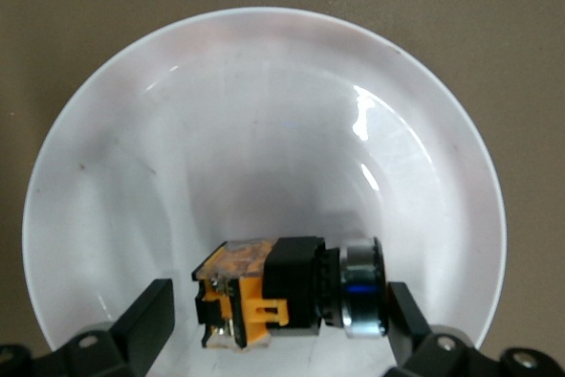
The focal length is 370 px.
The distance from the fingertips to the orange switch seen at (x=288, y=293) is 1.7 inches.
